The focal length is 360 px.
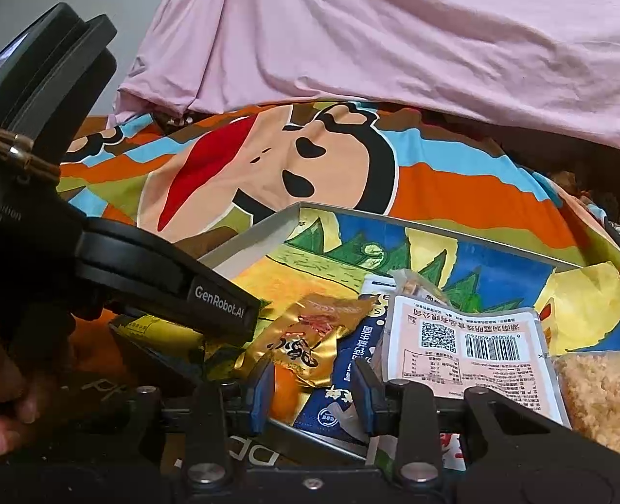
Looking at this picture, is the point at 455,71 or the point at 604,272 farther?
the point at 455,71

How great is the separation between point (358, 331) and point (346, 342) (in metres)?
0.013

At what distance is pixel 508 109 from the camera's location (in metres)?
0.462

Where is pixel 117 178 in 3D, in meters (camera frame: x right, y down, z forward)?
(-0.247, -0.099, 0.417)

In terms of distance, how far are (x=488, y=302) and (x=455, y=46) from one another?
45.4 centimetres

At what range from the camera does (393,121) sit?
508 mm

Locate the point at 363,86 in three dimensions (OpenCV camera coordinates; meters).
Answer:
(0.090, -0.281, 0.565)

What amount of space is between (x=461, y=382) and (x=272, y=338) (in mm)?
122

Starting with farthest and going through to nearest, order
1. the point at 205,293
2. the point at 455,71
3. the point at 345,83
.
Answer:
1. the point at 345,83
2. the point at 455,71
3. the point at 205,293

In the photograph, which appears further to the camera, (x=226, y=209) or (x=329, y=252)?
(x=226, y=209)

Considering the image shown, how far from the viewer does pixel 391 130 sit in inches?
19.40

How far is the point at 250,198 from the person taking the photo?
40.1 centimetres

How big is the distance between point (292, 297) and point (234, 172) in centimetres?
20.2

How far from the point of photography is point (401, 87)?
0.546 m

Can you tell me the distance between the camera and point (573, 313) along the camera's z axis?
9.75 inches

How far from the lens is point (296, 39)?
0.662 metres

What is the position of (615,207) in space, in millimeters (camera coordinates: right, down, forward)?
(596, -101, 522)

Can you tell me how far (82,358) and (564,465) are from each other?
259 millimetres

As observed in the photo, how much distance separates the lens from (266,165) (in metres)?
0.431

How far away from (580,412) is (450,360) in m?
0.077

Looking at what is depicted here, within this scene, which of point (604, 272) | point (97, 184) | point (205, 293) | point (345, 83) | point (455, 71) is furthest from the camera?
point (345, 83)

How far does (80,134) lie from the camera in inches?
24.44

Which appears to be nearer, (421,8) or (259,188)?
(259,188)
